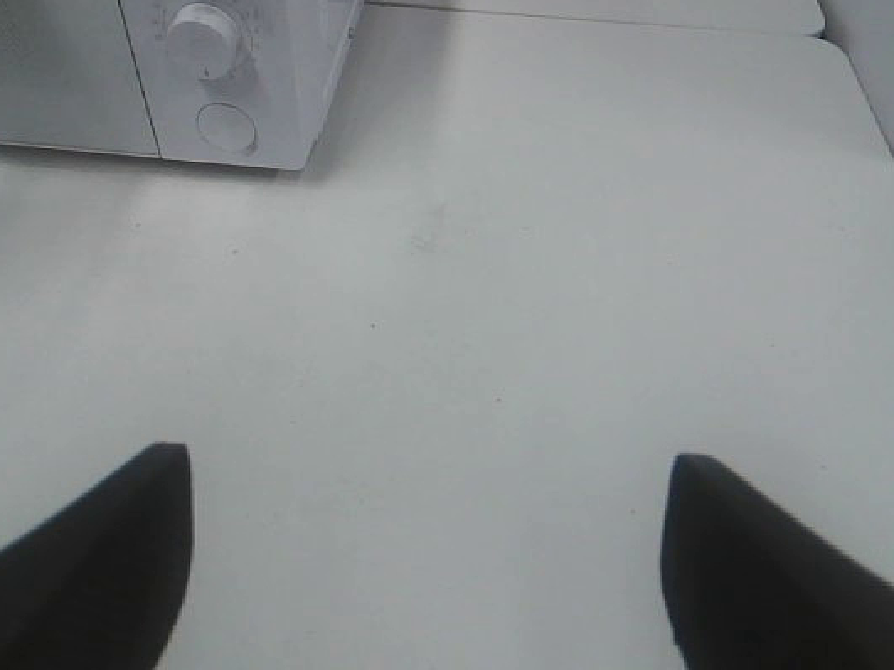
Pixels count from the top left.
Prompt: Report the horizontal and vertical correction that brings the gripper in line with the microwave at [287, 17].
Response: To point right at the microwave at [287, 17], I need to shift 7.3 cm left and 4.6 cm up.

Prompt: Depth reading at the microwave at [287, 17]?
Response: In camera coordinates, the microwave at [287, 17] has a depth of 45.3 cm.

